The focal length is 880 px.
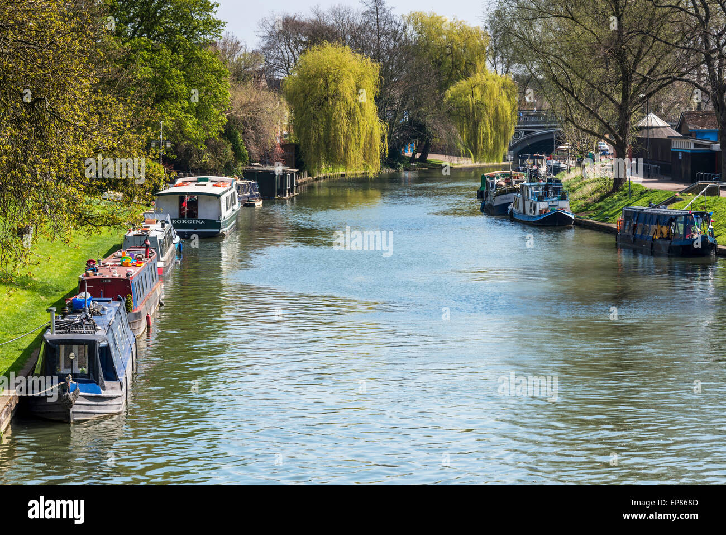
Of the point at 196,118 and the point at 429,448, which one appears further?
the point at 196,118

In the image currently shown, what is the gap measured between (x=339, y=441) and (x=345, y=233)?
3808cm

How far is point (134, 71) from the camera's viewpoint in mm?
54312

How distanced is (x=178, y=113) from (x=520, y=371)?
142ft

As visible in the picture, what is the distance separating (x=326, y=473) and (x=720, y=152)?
57.0 m

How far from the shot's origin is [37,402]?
19984 millimetres

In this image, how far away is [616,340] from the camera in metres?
28.5

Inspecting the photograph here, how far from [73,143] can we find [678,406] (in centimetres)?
1906

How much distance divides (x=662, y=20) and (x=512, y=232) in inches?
624

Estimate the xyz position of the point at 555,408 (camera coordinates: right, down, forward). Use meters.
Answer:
(4.69, 3.43, 21.52)

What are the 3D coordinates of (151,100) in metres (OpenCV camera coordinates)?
(-13.01, -10.22, 54.22)

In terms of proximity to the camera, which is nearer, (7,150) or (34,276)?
(7,150)

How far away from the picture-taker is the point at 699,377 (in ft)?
79.0

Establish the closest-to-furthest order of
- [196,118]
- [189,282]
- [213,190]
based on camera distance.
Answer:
[189,282], [213,190], [196,118]

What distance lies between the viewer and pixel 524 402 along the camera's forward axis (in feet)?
72.4

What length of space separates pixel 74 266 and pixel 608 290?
22763 mm

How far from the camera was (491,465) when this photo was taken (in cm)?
1800

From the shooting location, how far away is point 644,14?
55.5m

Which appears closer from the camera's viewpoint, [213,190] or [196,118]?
[213,190]

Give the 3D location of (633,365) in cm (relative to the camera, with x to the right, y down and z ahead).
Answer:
(776, 282, 2534)

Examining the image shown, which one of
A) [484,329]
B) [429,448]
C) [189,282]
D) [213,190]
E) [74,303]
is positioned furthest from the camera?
[213,190]

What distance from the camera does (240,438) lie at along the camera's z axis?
1975cm
